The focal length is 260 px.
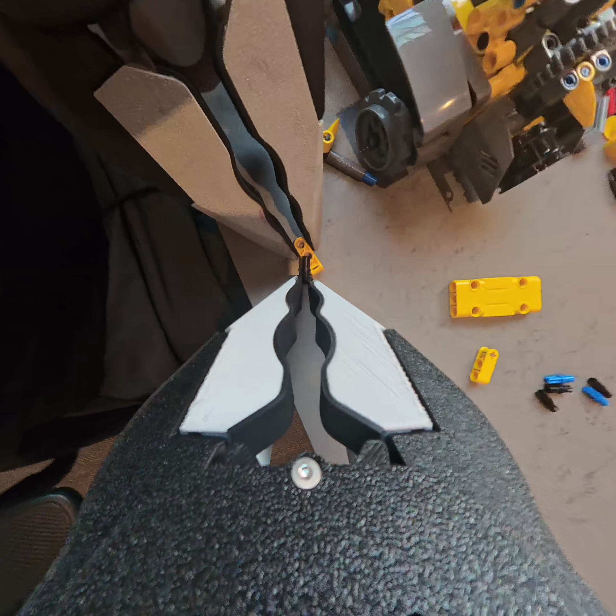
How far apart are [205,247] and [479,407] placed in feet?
0.89

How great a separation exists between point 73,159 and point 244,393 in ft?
0.89

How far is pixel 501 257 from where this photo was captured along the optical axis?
0.17 m

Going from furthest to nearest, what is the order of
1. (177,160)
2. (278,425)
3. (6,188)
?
1. (6,188)
2. (177,160)
3. (278,425)

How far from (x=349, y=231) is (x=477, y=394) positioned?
136 millimetres

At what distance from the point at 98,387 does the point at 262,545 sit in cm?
29.8

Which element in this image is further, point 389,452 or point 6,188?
point 6,188

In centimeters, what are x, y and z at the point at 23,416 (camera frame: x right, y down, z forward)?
(-25.8, 9.9, 23.5)

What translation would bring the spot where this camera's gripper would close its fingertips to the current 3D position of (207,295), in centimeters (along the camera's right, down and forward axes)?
(-10.2, 0.1, 11.0)

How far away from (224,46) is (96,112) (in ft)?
0.15

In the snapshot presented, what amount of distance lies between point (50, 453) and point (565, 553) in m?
0.55

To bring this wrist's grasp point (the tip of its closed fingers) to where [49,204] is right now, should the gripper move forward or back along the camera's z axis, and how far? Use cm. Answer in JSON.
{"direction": "forward", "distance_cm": 3.7}

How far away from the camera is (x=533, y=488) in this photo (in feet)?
0.58

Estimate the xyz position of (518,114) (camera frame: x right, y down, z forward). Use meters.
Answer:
(0.097, -0.089, 0.119)

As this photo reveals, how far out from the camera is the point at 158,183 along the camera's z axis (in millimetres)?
98

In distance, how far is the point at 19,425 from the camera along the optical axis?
243mm

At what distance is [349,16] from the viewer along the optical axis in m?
0.13

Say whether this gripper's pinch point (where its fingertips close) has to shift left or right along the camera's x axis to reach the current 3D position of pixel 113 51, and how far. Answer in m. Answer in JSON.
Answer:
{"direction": "left", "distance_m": 0.057}

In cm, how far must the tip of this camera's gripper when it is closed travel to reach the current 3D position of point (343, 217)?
4.9

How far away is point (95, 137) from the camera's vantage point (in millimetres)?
84

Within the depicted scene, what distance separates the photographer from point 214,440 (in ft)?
0.20

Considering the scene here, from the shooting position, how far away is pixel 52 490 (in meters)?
0.20

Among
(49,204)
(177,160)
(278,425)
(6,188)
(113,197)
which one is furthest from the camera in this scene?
(113,197)

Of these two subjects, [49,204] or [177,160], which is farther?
[49,204]

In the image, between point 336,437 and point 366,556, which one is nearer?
point 366,556

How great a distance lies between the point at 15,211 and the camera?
0.17 m

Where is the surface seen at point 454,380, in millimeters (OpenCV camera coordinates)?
(96, 48, 169)
